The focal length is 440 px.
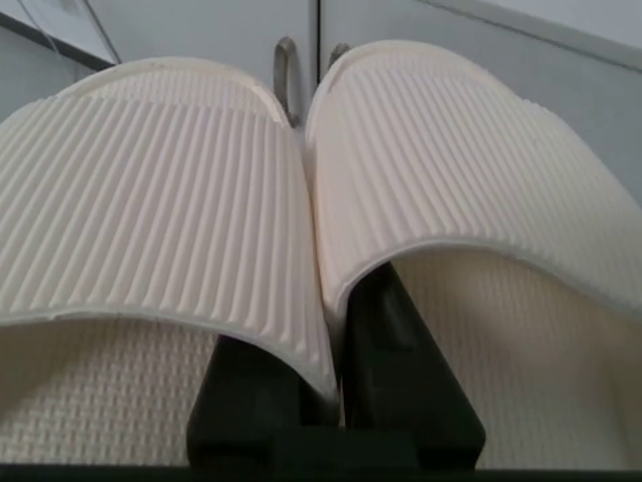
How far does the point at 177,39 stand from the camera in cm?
66.1

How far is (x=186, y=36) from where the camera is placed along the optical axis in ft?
2.11

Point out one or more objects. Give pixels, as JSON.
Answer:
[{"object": "white slippers", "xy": [162, 201]}]

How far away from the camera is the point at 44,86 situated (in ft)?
3.32

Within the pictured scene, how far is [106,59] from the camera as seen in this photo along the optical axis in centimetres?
80.9
